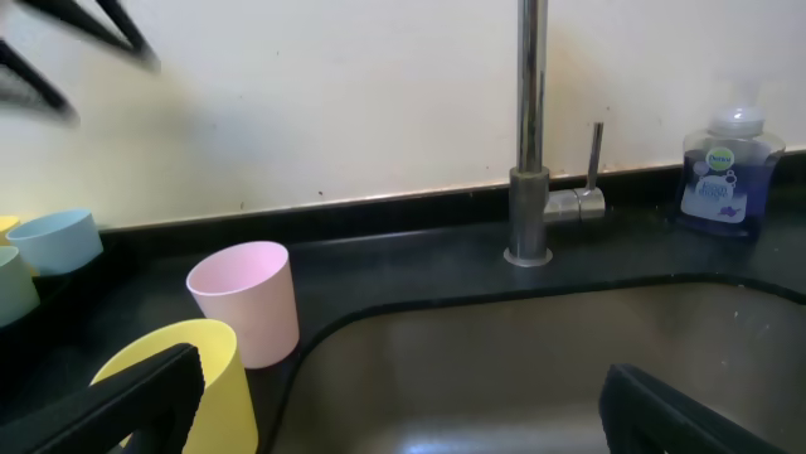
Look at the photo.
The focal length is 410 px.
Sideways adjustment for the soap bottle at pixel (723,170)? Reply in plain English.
Roughly 30.0 cm to the right for the soap bottle at pixel (723,170).
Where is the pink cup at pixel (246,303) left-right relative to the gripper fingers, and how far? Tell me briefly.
Something like 11.3 cm to the left.
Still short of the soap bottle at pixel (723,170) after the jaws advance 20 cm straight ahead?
Yep.
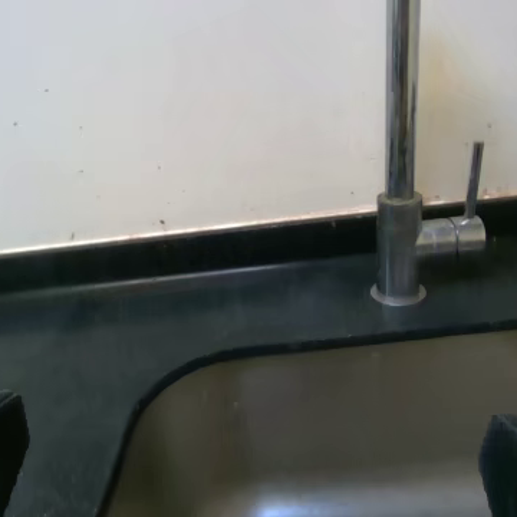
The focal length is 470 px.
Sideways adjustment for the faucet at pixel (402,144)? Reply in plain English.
Roughly 10.7 cm to the right for the faucet at pixel (402,144).
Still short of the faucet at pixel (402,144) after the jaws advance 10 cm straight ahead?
Yep.
